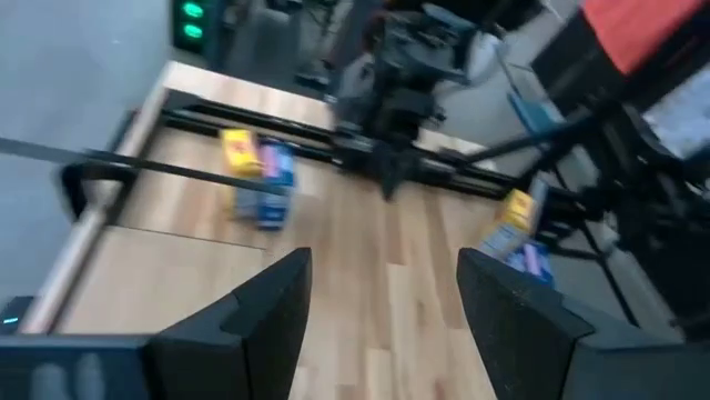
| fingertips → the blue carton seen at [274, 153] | 43.4 cm |
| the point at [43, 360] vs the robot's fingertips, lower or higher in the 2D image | lower |
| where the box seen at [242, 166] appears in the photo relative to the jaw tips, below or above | above |
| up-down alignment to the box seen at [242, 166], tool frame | down 6.2 cm |
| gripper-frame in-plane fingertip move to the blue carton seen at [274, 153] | left 13.0 cm; down 5.5 cm |
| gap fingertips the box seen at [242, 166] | 40.9 cm |
